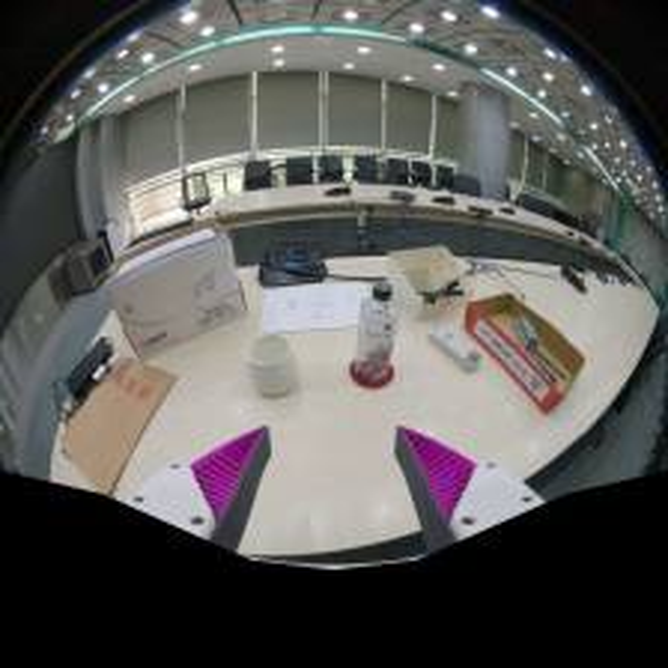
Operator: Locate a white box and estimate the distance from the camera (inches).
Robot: <180, 293>, 19.7 inches
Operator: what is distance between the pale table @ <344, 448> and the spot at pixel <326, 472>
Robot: The pale table @ <344, 448> and the spot at pixel <326, 472> sit about 2.0 inches from each other.
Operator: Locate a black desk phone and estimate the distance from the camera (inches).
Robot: <293, 266>, 30.4 inches
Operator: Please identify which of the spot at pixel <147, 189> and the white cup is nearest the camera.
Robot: Looking at the spot at pixel <147, 189> and the white cup, what sits nearer the lens is the white cup.
